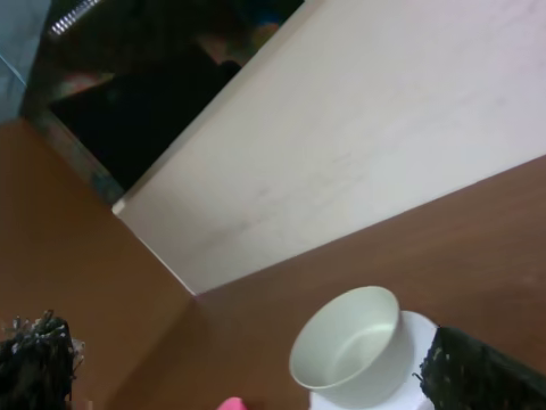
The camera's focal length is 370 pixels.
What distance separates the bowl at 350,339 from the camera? About 0.399 meters.
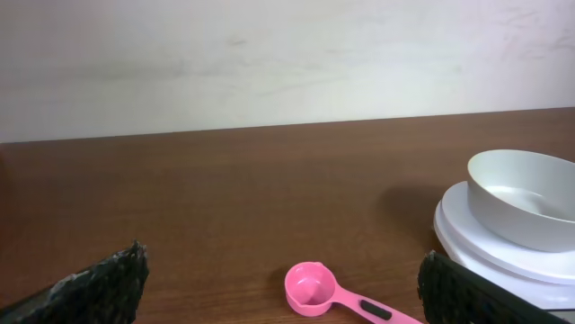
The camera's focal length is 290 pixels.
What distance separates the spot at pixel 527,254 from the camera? About 0.258 meters.
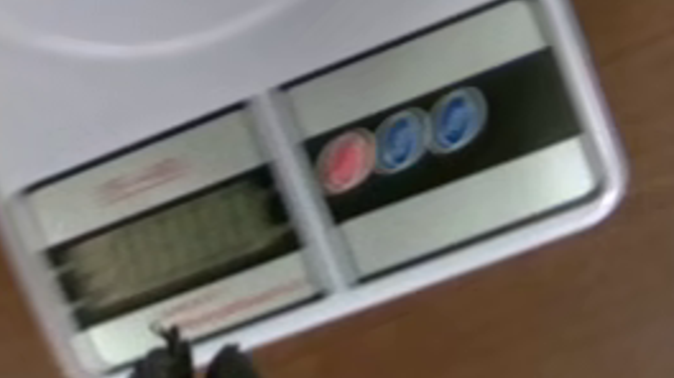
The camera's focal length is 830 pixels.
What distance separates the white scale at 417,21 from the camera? About 0.204 meters.
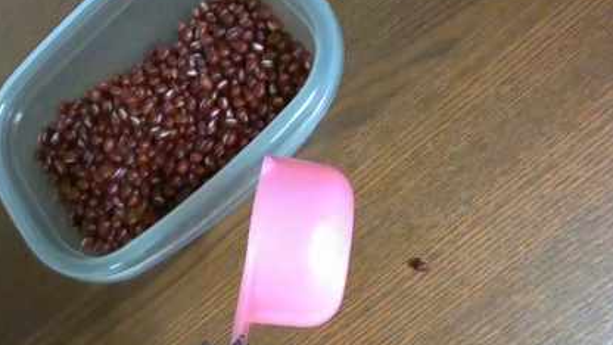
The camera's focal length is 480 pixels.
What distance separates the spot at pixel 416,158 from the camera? About 0.245 meters.
